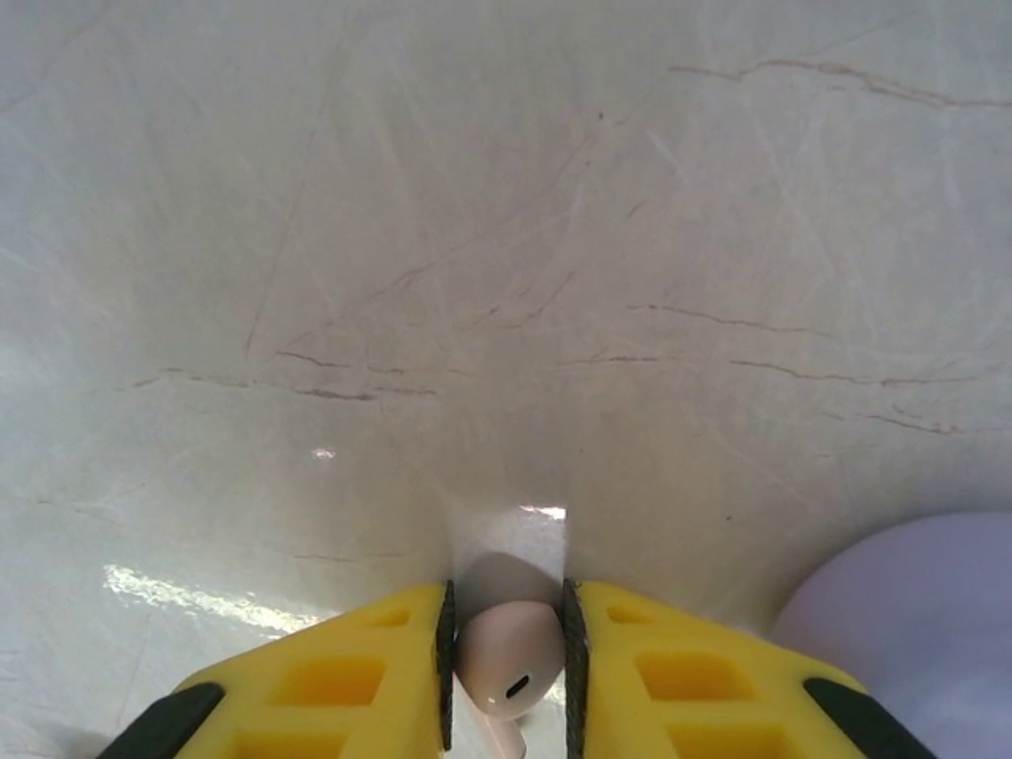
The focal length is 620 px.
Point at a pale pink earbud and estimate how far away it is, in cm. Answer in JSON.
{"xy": [511, 649], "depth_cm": 8.6}
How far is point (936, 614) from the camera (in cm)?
6.9
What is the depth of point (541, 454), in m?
0.082
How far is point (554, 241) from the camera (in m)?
0.070
